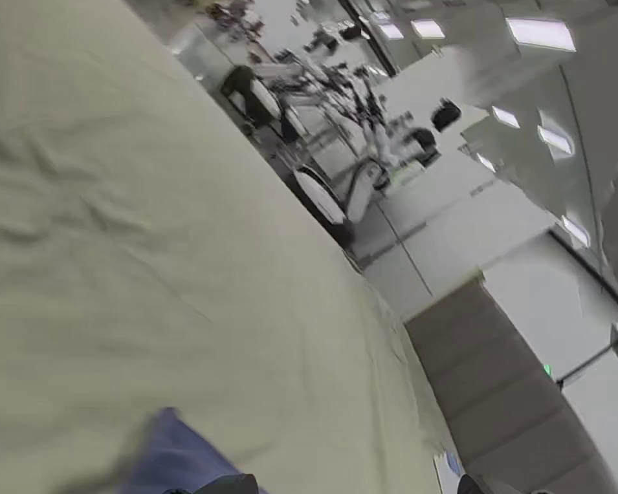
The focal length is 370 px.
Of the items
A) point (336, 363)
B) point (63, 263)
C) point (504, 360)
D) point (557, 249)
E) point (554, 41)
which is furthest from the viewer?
point (557, 249)

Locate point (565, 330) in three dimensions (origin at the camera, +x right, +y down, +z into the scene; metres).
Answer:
(5.373, 1.555, 6.300)

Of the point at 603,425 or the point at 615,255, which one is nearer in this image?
the point at 615,255

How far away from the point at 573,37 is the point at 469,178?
2.113m

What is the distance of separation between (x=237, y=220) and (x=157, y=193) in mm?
182

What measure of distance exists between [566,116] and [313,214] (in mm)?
7266

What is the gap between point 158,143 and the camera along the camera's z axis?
489 mm

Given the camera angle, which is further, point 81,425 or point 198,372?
point 198,372

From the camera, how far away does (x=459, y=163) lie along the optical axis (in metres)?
4.089

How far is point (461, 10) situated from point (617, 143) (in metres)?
4.128

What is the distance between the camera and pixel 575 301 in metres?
6.548

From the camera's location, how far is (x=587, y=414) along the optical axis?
5284 mm

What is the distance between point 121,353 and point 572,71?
8100 mm

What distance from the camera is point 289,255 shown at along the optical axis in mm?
692

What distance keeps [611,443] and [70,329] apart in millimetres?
8092

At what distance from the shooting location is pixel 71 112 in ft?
1.113

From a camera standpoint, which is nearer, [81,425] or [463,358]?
[81,425]

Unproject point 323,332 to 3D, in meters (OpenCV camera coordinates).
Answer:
(0.023, 0.139, 0.588)

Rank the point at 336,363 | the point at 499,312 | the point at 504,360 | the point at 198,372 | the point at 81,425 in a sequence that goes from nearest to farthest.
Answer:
the point at 81,425
the point at 198,372
the point at 336,363
the point at 504,360
the point at 499,312

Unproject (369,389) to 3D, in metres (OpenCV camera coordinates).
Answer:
(0.103, 0.247, 0.599)

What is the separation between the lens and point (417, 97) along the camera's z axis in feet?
19.456

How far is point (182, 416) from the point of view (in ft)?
0.768

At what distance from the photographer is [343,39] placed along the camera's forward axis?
11.969ft
